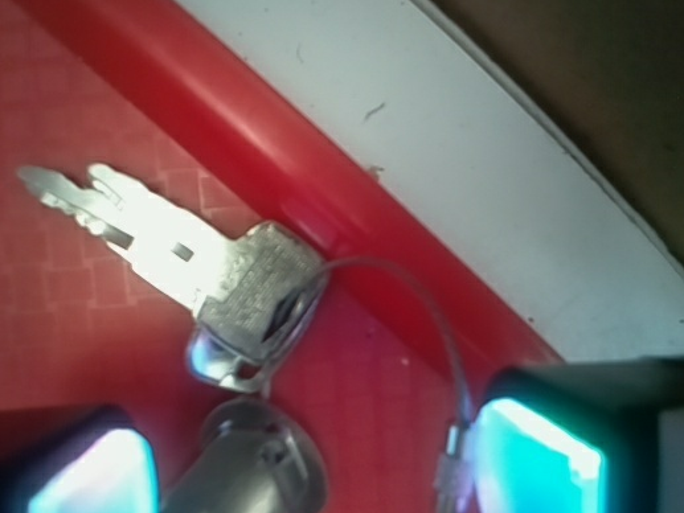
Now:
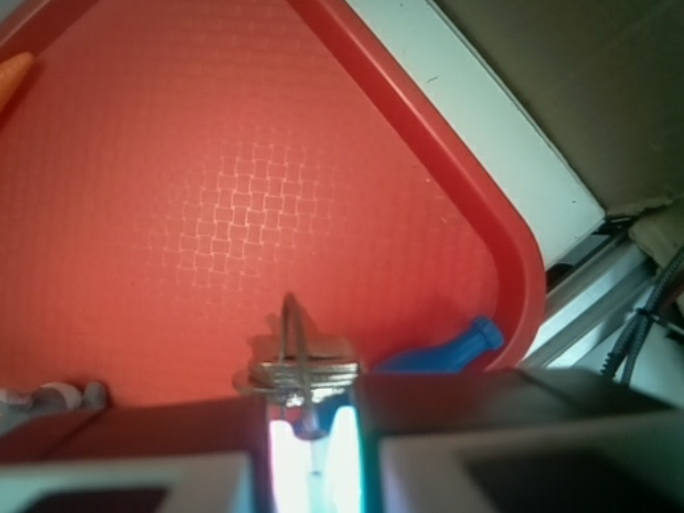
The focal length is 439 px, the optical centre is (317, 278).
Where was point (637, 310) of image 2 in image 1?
out of view
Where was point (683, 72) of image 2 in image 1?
out of view
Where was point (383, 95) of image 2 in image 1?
[261, 185]
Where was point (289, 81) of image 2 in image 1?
[21, 176]
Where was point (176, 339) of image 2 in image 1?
out of view
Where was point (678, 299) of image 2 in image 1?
out of view
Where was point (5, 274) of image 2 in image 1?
out of view
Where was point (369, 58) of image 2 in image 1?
[203, 96]
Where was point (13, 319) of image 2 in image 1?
out of view
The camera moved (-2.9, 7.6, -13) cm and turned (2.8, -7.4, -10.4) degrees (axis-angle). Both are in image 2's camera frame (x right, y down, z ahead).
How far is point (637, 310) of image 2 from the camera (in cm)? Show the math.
Match in image 1: out of view, so can't triangulate
Estimated depth ≈ 20.4 cm
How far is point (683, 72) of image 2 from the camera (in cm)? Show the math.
Match in image 1: out of view, so can't triangulate
Estimated depth ≈ 13.6 cm
